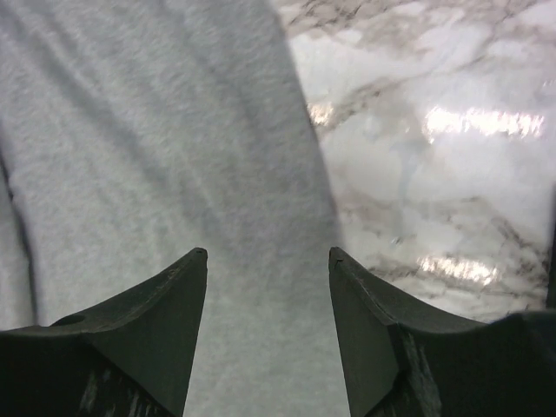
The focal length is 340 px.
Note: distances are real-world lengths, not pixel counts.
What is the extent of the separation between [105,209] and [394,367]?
9.62 inches

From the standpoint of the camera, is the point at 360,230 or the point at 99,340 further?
the point at 360,230

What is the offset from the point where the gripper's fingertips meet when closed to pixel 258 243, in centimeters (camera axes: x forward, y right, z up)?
(6.4, -0.8, -0.1)

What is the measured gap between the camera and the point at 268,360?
0.236 meters

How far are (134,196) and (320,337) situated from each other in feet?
0.522

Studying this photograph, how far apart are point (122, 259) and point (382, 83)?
218 mm

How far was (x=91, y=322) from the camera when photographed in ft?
0.236

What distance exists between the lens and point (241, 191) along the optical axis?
209 millimetres

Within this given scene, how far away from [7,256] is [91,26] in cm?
20.7

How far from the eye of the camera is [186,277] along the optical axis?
115mm

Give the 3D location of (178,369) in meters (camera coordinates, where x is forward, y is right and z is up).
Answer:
(0.105, -0.032, -0.049)

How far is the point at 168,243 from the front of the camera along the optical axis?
0.785 feet

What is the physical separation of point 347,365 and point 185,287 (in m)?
0.058

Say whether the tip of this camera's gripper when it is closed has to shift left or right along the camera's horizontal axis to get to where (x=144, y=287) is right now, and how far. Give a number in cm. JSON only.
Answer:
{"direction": "left", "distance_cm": 3.3}

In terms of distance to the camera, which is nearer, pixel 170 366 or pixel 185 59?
pixel 170 366

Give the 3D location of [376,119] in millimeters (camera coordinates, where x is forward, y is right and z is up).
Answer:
(181, 51, 48)

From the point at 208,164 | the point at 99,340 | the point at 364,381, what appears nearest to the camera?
the point at 99,340

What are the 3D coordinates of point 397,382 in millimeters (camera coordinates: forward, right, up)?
(62, 22, -32)

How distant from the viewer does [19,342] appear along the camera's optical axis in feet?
0.140

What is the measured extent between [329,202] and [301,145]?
3.6cm

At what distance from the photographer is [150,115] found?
0.708 feet

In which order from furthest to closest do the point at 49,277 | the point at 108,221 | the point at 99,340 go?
the point at 49,277, the point at 108,221, the point at 99,340

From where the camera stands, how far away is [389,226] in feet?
0.631

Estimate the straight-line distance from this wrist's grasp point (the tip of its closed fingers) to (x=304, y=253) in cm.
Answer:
5.9

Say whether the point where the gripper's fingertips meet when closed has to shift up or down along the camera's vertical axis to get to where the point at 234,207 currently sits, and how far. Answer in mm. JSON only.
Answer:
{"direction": "up", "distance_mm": 22}

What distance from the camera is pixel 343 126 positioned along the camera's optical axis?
0.187 meters
